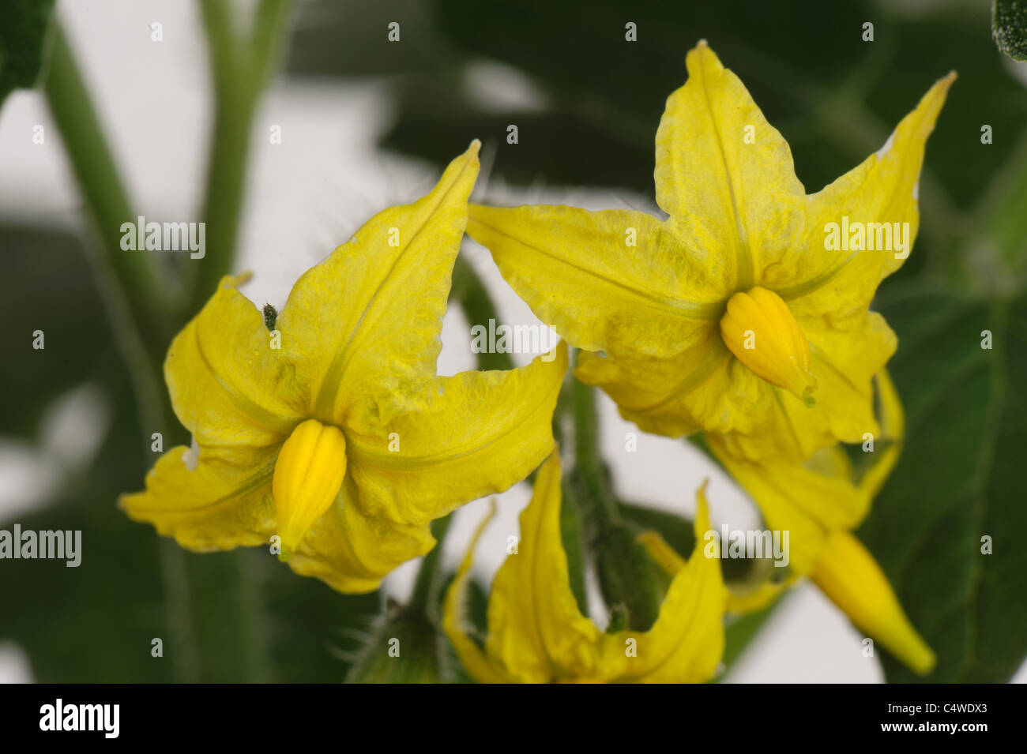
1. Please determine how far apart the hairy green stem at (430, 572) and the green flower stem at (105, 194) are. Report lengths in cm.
3.1 centimeters
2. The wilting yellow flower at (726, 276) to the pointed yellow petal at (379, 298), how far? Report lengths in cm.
1.7 centimeters
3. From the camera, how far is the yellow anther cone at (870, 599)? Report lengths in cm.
9.0 centimeters
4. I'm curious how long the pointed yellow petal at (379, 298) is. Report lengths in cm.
1.4 centimeters
